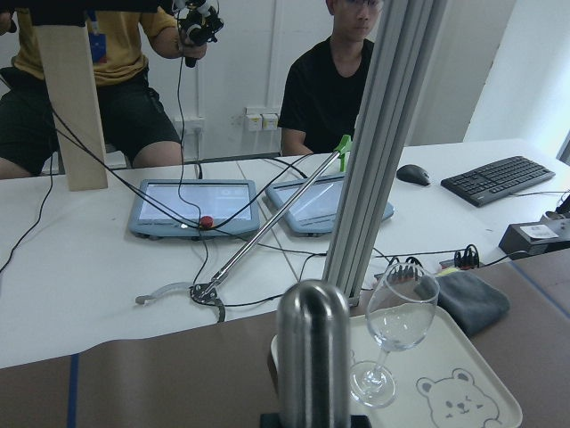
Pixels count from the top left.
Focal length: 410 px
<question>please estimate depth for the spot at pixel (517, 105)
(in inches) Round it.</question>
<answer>~93in</answer>
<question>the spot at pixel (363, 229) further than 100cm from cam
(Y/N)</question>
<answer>N</answer>
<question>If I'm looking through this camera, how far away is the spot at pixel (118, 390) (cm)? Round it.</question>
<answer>~53cm</answer>
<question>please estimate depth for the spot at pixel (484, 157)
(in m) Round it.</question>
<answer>~1.50m</answer>
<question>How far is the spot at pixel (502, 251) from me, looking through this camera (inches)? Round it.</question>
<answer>~41in</answer>
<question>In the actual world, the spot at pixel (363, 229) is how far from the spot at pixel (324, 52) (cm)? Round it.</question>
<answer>~112cm</answer>
